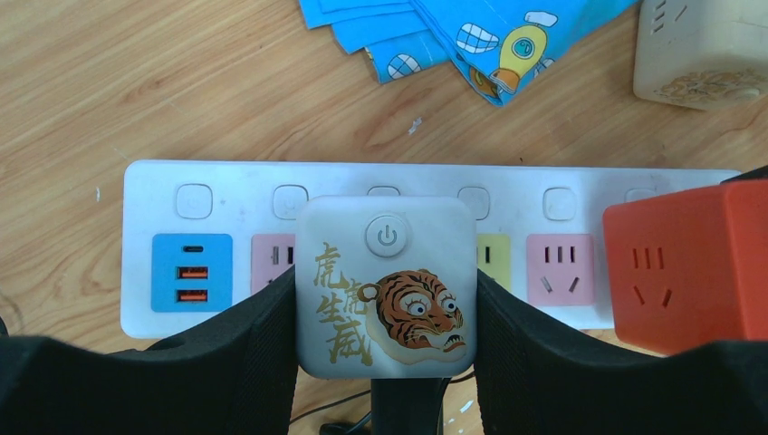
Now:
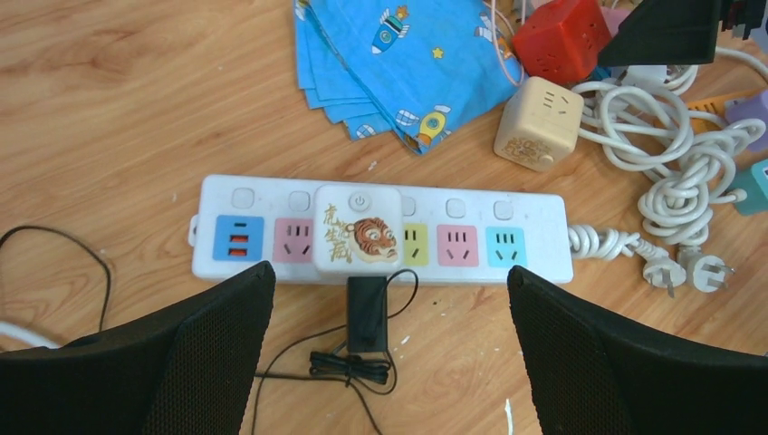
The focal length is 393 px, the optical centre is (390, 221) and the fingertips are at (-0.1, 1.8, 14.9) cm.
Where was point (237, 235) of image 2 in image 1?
[189, 267]
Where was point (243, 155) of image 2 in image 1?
[200, 117]
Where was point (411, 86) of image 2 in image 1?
out of view
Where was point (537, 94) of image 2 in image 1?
out of view
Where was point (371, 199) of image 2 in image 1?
[410, 229]
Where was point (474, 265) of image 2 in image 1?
[587, 302]
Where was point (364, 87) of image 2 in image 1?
out of view
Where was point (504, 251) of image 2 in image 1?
[645, 284]
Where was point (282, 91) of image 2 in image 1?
out of view
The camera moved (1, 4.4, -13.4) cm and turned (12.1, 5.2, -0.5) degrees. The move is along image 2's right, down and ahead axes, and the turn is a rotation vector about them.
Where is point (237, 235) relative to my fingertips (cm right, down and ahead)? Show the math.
Match in image 1: (189, 267)
Lens distortion: small
Without the rotation = (189, 267) rotated by (-12.1, -5.2, 0.5) degrees = (129, 358)
Shift in y = 358 − 235 = 123 px
Pixels from centre = 358 − 221 = 137 px
Depth = (focal length × move down − pixels from centre × move ahead) ÷ shift = (393 × 4.4 − 137 × (-13.4)) ÷ 123 = (1729.2 − (-1835.8)) ÷ 123 = 3565 ÷ 123 = 29.0 cm
Right of the camera = (x − centre x) × depth ÷ focal length = (237 − 390) × 29.0 ÷ 393 = -11.3 cm
Down from the camera = (y − centre y) × depth ÷ focal length = (235 − 221) × 29.0 ÷ 393 = 1.0 cm
Offset = (right, down, depth) − fingertips = (-11.3, 1.0, 29.0) − (-0.1, 1.8, 14.9) = (-11.2, -0.8, 14.1) cm
Between the fingers? no
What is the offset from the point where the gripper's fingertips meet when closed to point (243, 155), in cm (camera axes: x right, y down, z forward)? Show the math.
Match in image 1: (200, 117)
Lens distortion: small
Without the rotation = (200, 117) rotated by (-12.1, -5.2, 0.5) degrees = (162, 198)
Shift in x = 162 − 243 = -81 px
Pixels from centre = 162 − 390 = -228 px
Depth = (focal length × move right − pixels from centre × move ahead) ÷ shift = (393 × 1 − (-228) × (-13.4)) ÷ (-81) = (393 − 3055.2) ÷ (-81) = -2662.2 ÷ (-81) = 32.9 cm
Right of the camera ≈ -12.5 cm
Down from the camera ≈ -5.6 cm
Offset = (right, down, depth) − fingertips = (-12.5, -5.6, 32.9) − (-0.1, 1.8, 14.9) = (-12.4, -7.4, 18.0) cm
Between the fingers? no
